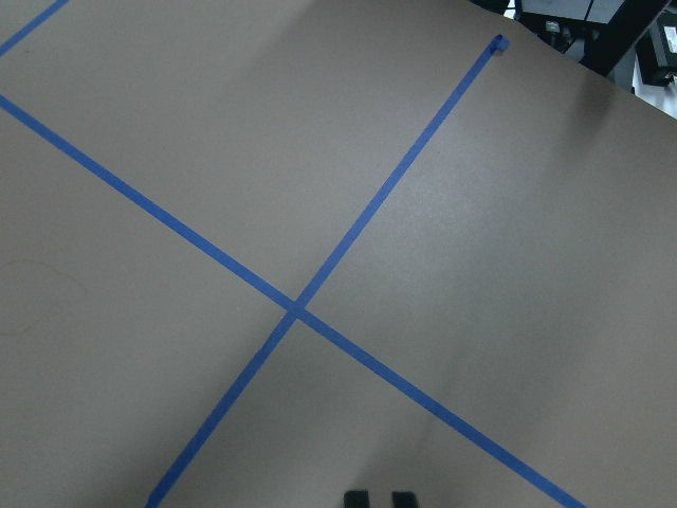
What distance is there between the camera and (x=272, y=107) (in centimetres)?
49.2

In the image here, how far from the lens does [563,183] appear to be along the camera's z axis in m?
0.486

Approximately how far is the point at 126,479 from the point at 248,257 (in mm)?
199

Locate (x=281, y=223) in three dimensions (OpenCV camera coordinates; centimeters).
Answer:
(-5.3, -2.6, 45.2)

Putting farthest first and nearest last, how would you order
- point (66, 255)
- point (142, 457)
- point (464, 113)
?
1. point (464, 113)
2. point (66, 255)
3. point (142, 457)

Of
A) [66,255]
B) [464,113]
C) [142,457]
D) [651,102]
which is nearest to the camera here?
[142,457]

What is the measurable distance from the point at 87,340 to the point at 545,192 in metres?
0.439

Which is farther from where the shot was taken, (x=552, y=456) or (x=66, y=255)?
(x=66, y=255)

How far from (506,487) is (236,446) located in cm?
21.8

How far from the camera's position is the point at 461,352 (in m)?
0.424

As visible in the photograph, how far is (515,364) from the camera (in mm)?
423

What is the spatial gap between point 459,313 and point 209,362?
0.219 m

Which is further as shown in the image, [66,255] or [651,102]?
[651,102]

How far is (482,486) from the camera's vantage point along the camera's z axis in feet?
1.278

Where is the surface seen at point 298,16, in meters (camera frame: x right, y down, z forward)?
(-0.045, -0.257, 0.533)

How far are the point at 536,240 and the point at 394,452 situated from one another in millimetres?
234

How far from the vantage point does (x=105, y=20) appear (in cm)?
51.4

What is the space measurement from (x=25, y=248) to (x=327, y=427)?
0.305 m

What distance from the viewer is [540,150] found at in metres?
0.496

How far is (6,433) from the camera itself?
14.94 inches

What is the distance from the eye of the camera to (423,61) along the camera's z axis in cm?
52.3

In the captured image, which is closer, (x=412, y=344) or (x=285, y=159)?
(x=412, y=344)

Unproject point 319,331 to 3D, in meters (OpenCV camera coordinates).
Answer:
(-0.017, 0.068, 0.421)
